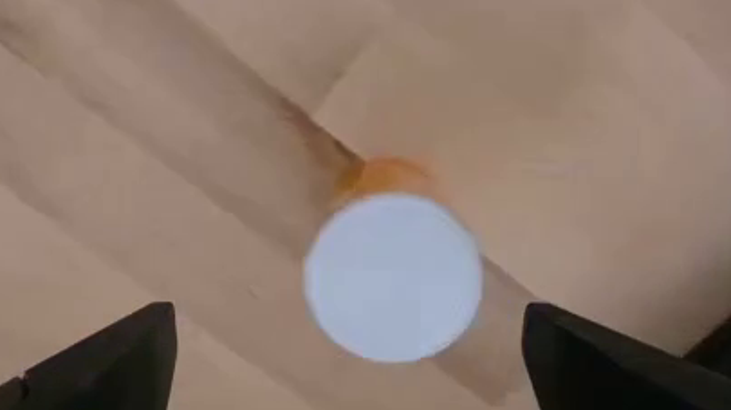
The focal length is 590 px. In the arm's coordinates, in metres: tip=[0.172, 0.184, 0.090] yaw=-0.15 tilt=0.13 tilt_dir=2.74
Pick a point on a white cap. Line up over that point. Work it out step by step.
White cap: pixel (396, 259)
Going straight down, the gripper lands at: (362, 247)
Gap right in the picture: about 0.009 m
Gap up in the picture: about -0.003 m
Picture right, in the arm's axes = (cos(yaw), sin(yaw)) = (cos(-0.15), sin(-0.15)) = (0.989, -0.149)
Picture up, in the arm's axes = (-sin(yaw), cos(yaw)) = (0.149, 0.989)
Move = gap right * picture right + gap up * picture up = 0.009 * (0.989, -0.149) + (-0.003) * (0.149, 0.989) = (0.008, -0.004) m
Target = tip + move = (0.172, 0.184) + (0.008, -0.004) = (0.180, 0.180) m
Length of the move = sqrt(0.008^2 + (-0.004)^2) = 0.009 m
Lined up before the move (within 0.02 m)? 0.009 < 0.02, so yes
